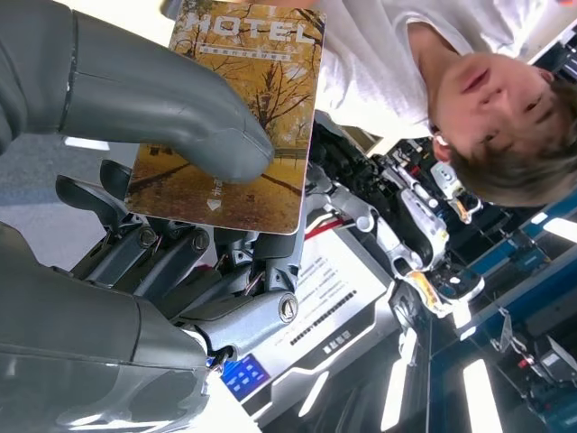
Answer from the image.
Would you say the spot at (52, 147) or the spot at (356, 197) is farther from the camera?
[A] the spot at (356, 197)
[B] the spot at (52, 147)
Answer:
A
Quick one: depth of the spot at (545, 392)?
[A] 6 feet
[B] 3 feet
Answer:
A
Check whether the spot at (526, 352) lies at a greater depth than the spot at (383, 78).
[A] Yes
[B] No
Answer:
A
dist the spot at (348, 262) to the spot at (354, 245)? No need to be exact.
Answer:
1 foot.
Camera distance of the spot at (354, 245)?
[A] 21 feet
[B] 11 feet
[C] 6 feet
Answer:
A
Compute the depth of the spot at (348, 262) in camera coordinates.
[A] 11 feet
[B] 21 feet
Answer:
B
